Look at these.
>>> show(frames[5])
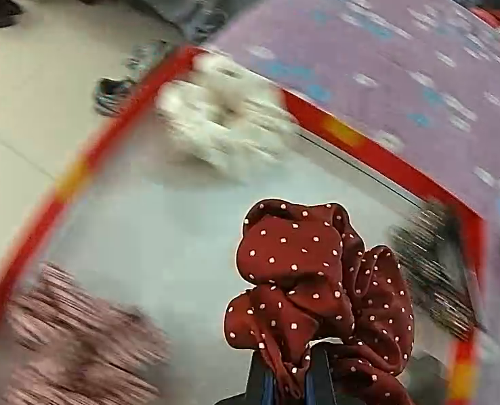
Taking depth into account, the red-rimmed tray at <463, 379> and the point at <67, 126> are 125.9 centimetres apart.
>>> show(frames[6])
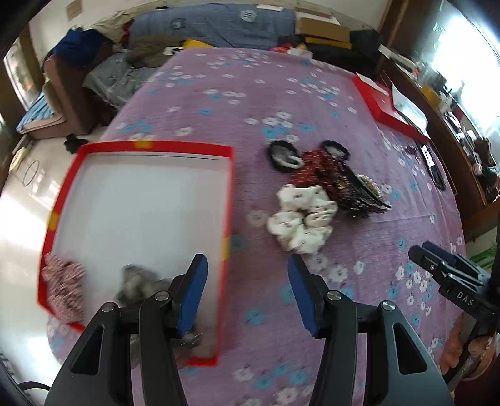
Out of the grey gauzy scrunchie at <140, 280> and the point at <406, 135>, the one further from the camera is the point at <406, 135>.
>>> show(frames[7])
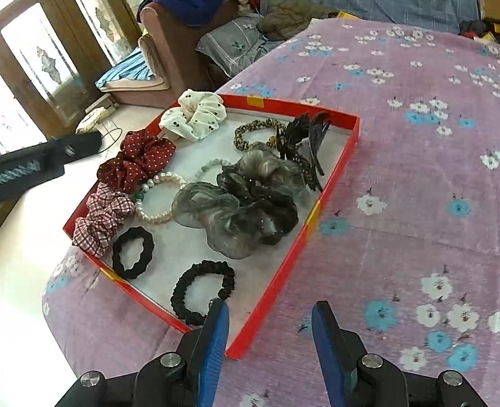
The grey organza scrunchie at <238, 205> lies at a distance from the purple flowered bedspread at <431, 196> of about 18.1 centimetres.
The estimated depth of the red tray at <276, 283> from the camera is 19.3 centimetres.
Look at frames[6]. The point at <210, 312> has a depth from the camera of 18.5 centimetres.
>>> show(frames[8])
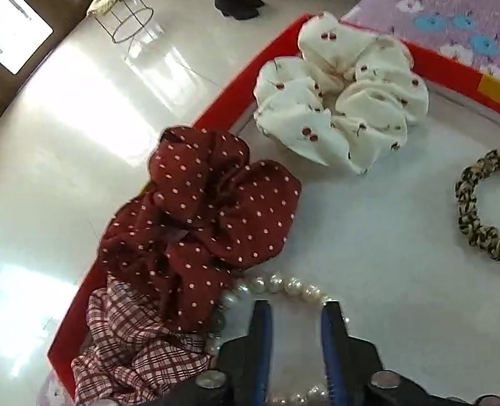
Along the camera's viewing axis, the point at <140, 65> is 179.8 centimetres out.
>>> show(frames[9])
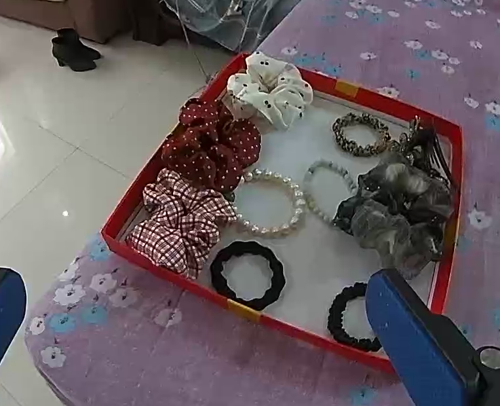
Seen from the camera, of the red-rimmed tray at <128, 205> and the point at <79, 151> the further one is the point at <79, 151>.
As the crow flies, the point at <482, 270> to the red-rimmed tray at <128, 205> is 32.1 centimetres.
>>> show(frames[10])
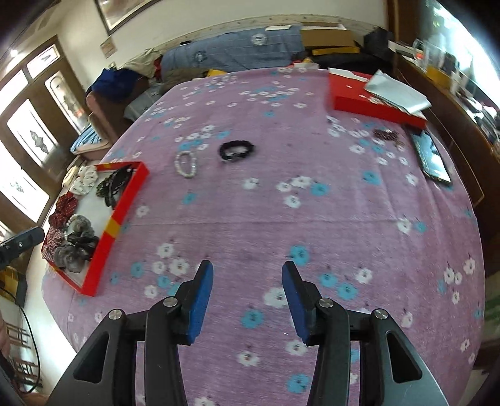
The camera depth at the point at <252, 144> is 32.0 centimetres.
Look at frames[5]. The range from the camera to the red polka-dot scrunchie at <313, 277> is 11.5 centimetres.
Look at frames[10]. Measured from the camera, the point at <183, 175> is 30.8 centimetres away.
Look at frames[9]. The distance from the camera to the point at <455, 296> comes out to 31.1 centimetres.
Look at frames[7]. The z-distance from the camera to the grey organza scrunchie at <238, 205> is 21.3 centimetres.
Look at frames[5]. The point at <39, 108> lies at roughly 121.4 centimetres from the camera.
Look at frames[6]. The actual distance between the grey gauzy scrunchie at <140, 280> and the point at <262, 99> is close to 38.0 centimetres.
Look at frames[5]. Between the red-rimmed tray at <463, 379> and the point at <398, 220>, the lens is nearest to the red-rimmed tray at <463, 379>.
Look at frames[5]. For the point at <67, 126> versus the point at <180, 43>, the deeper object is the point at <180, 43>.
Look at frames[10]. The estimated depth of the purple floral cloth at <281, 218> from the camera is 23.4 centimetres.
